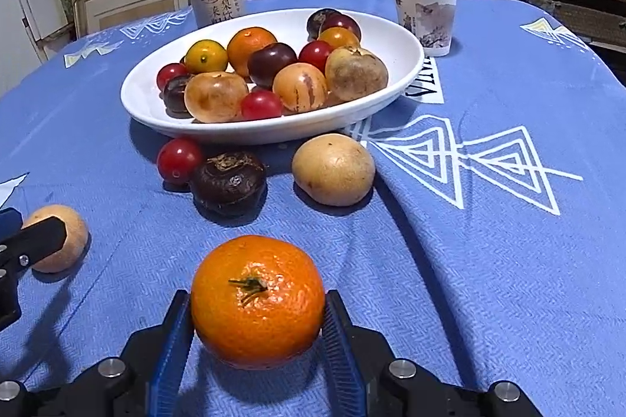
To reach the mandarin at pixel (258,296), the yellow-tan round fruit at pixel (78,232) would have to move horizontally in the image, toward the right.
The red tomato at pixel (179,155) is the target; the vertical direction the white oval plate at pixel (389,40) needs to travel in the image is down.
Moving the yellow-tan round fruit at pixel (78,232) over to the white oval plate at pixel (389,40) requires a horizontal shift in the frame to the right.
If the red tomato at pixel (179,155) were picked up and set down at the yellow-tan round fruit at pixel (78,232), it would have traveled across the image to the left.
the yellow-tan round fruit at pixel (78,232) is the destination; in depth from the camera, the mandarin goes farther
